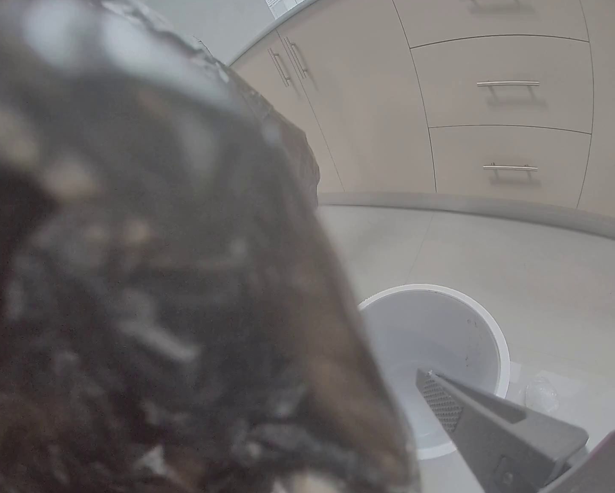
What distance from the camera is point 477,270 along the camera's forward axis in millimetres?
524

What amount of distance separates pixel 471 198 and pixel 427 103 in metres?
0.345

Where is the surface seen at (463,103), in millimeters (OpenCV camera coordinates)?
(397, -373, 438)

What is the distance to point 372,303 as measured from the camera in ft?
1.025

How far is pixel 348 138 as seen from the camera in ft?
2.402

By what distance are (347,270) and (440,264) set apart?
0.978 ft

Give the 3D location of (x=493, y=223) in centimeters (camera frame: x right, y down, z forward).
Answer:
(63.1, -8.9, 61.3)

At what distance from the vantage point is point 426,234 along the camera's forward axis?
0.712 m

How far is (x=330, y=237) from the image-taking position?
92.8cm

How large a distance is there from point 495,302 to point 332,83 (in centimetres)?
78.2

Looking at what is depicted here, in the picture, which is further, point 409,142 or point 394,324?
point 409,142

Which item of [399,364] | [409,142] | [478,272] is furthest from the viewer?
[409,142]

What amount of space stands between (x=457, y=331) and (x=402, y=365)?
184mm

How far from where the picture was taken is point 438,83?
0.444 m

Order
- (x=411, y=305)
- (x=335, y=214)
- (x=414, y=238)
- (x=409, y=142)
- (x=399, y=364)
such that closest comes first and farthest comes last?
1. (x=411, y=305)
2. (x=399, y=364)
3. (x=409, y=142)
4. (x=414, y=238)
5. (x=335, y=214)

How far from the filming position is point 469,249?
58.9 centimetres

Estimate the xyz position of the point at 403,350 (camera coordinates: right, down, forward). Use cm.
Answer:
(19.3, 20.5, 39.0)

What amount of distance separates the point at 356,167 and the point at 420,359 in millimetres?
674

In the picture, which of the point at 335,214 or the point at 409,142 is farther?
the point at 335,214

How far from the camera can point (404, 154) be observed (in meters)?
0.653

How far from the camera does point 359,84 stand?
572mm

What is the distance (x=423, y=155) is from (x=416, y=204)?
0.804 ft

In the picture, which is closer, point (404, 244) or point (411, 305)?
point (411, 305)
